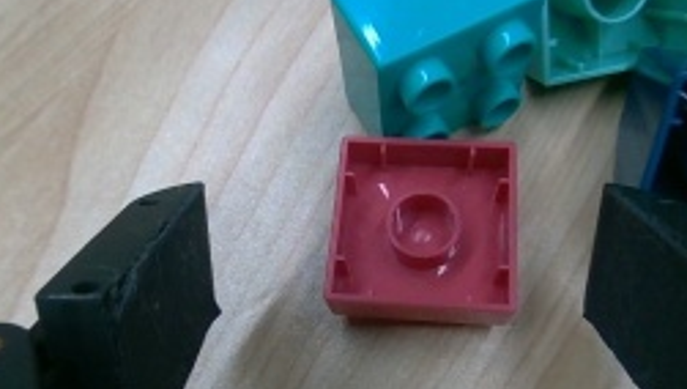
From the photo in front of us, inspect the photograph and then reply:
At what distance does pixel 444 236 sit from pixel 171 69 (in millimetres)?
78

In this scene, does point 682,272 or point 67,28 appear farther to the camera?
point 67,28

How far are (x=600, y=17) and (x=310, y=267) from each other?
0.075 meters

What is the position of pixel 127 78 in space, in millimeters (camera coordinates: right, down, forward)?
(-50, -27, 144)

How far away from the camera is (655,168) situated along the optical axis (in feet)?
0.298

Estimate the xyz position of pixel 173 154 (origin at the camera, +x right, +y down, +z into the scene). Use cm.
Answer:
(-3.7, -0.8, 13.3)

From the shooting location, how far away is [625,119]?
11.6 centimetres

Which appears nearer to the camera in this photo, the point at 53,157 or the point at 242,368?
the point at 242,368

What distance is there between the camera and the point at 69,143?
0.137 metres

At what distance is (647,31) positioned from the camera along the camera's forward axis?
121 mm

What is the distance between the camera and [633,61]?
11.8 cm

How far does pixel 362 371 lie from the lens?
10.7 centimetres

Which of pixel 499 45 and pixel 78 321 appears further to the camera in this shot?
pixel 499 45

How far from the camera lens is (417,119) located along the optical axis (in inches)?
4.41

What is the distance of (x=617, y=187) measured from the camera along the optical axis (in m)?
0.094

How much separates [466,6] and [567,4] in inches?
1.26

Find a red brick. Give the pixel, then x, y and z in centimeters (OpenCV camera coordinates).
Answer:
(420, 231), at (1.4, 0.7, 10.7)
